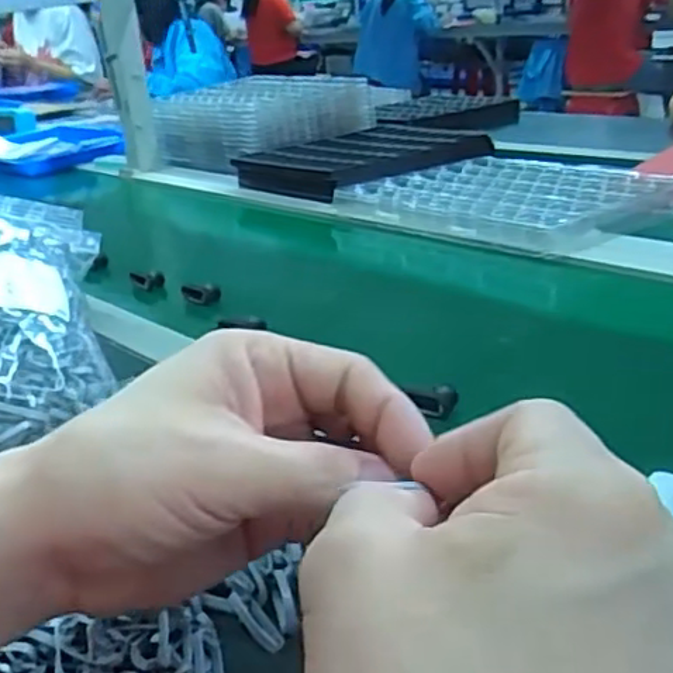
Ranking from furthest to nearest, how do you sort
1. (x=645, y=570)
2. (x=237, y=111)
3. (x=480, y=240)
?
(x=237, y=111)
(x=480, y=240)
(x=645, y=570)

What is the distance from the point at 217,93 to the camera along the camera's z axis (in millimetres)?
1146

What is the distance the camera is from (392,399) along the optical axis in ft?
0.84

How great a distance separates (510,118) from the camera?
1346 millimetres

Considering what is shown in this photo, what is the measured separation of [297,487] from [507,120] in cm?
122.0

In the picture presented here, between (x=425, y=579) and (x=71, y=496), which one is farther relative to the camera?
(x=71, y=496)

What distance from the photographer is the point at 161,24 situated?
1513 mm

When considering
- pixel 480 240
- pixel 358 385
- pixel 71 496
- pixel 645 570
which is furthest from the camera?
pixel 480 240

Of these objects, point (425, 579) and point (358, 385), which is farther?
point (358, 385)

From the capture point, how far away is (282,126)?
1.14 meters

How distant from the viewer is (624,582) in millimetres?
154

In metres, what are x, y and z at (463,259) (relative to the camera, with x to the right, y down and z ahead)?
(0.121, -0.073, 0.751)

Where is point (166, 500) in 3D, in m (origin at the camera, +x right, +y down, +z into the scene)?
(-0.049, 0.047, 0.228)

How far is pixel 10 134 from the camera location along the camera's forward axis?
151.4cm

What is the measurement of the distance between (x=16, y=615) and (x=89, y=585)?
0.03m

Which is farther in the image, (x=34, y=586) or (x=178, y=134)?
(x=178, y=134)

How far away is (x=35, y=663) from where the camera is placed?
0.29 meters

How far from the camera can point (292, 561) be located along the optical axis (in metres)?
0.33

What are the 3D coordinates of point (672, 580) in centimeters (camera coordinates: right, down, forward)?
(6.8, 4.9, 16.2)

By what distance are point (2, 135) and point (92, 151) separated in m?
0.33

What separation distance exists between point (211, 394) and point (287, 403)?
0.095 ft

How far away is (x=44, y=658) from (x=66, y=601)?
0.06 meters

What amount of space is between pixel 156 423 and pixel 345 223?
65.4 centimetres
